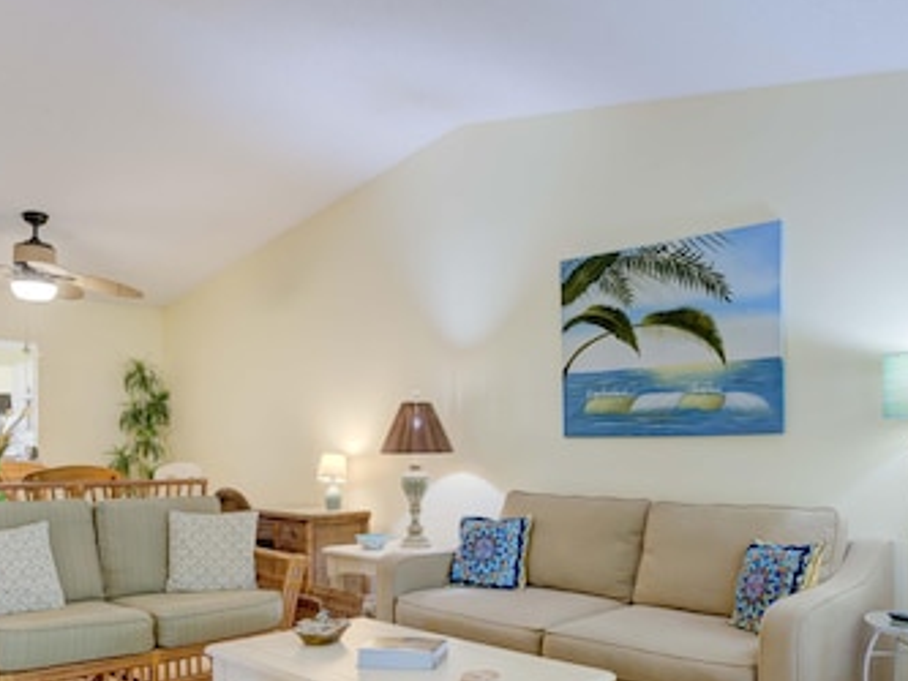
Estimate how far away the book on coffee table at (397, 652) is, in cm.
241.7
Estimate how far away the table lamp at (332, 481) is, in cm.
510.5
